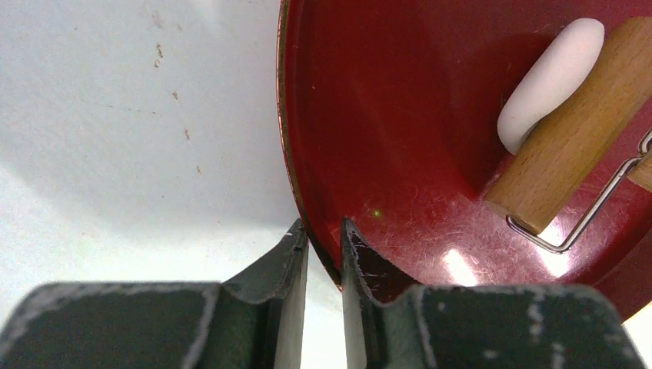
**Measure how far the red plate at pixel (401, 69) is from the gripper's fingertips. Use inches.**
3.0 in

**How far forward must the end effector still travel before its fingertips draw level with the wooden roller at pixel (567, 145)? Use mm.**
25 mm

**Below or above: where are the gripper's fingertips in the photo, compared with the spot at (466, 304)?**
above

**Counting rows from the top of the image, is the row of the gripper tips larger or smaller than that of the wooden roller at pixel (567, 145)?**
larger

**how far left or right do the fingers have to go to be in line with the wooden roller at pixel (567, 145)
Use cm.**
10.7 cm to the right

